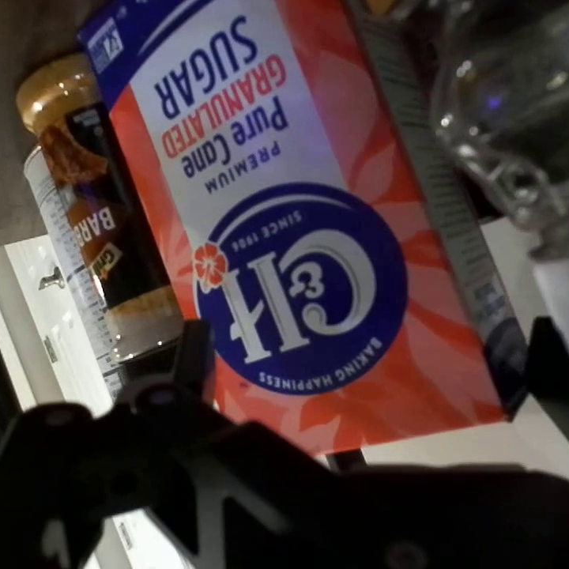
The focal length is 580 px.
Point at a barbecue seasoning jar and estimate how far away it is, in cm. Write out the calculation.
Position in the image: (64, 115)
Endpoints: (45, 66), (154, 347)
Apparent size = sqrt((154 - 45)^2 + (347 - 66)^2) = 301 px
Actual size: about 11.3 cm
Distance from the camera = focal length * actual size / apparent size = 580 * 11.3 / 301 = 21.8 cm
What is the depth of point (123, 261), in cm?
21.9
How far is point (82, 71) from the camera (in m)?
0.216
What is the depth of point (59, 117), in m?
0.221
